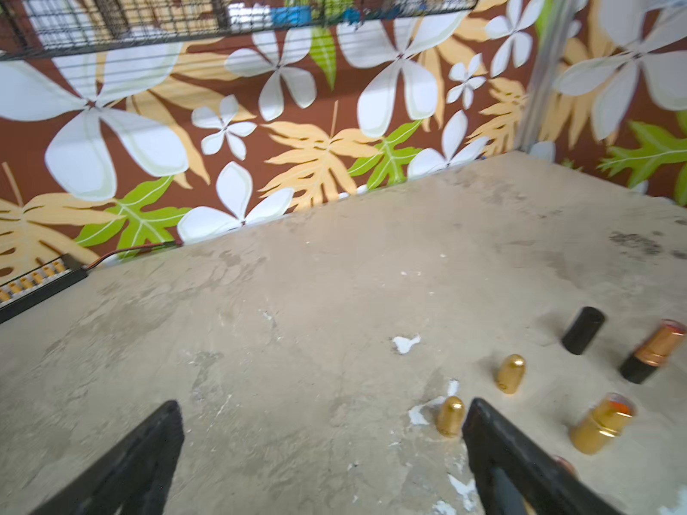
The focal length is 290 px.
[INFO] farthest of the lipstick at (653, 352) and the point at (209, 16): The point at (209, 16).
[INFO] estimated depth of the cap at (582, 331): 30 centimeters.
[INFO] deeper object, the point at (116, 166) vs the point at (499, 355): The point at (116, 166).
